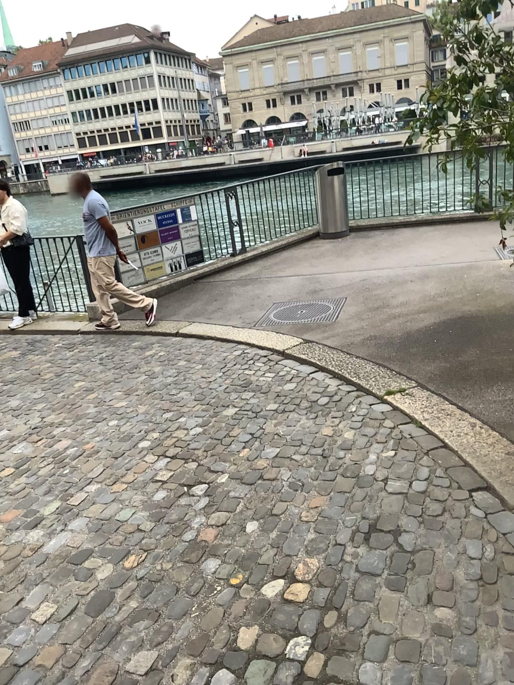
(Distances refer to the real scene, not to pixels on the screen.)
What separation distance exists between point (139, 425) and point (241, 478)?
110cm

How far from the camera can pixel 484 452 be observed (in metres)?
2.96

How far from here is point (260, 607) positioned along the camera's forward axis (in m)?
2.11

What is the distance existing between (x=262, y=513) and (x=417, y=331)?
103 inches

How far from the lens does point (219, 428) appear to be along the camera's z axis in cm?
368

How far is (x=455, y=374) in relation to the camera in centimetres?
393

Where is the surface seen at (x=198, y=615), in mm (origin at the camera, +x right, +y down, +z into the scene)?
(-213, 1038, 2109)

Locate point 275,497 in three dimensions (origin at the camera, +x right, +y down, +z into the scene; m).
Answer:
(0.10, 0.80, 2.81)

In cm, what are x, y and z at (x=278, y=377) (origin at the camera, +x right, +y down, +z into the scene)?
(18, 33, 450)

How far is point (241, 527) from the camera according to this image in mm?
2602

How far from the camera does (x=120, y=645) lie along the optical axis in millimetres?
2018

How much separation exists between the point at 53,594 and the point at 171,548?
503mm

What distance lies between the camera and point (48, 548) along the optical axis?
8.59ft

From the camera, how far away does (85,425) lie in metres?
3.96

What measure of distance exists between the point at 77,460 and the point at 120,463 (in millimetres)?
300

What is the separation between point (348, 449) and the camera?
3.19 m
